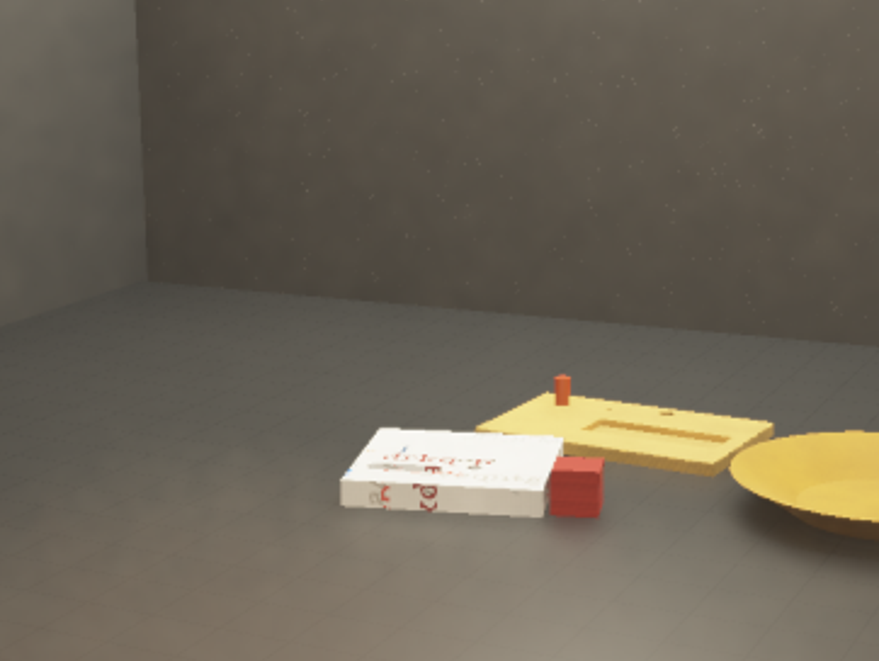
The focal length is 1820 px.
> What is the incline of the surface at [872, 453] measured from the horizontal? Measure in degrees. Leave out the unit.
30
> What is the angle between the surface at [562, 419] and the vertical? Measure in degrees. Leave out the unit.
90
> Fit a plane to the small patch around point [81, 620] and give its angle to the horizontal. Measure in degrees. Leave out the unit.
0
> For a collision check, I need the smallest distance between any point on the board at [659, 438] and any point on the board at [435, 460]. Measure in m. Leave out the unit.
0.018
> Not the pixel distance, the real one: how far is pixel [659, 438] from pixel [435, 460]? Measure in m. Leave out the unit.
0.183
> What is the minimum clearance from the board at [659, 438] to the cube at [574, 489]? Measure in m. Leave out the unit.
0.086
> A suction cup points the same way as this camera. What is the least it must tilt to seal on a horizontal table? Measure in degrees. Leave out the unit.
77
